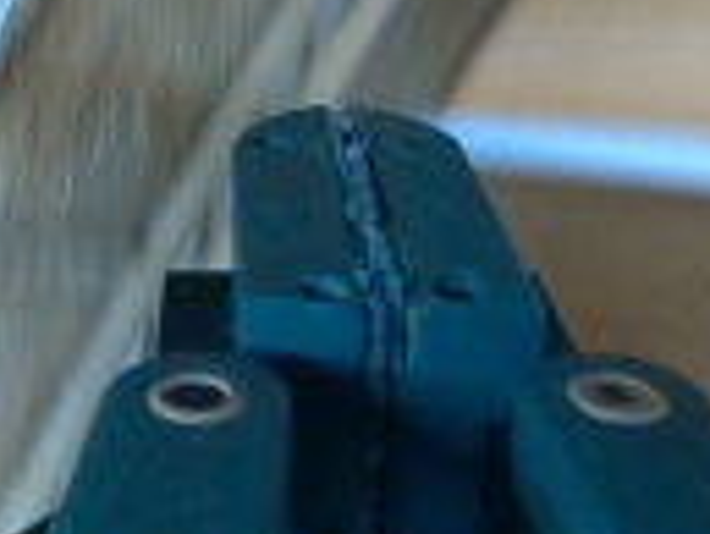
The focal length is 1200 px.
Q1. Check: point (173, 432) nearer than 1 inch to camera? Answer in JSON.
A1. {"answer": false}

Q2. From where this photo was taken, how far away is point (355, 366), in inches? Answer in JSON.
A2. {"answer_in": 3.4}

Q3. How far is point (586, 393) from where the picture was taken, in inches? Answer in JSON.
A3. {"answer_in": 3.2}

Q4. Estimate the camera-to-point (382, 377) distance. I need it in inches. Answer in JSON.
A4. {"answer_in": 3.5}

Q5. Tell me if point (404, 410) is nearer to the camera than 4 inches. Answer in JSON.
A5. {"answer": true}

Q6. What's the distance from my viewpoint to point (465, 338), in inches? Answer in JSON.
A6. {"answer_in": 3.4}

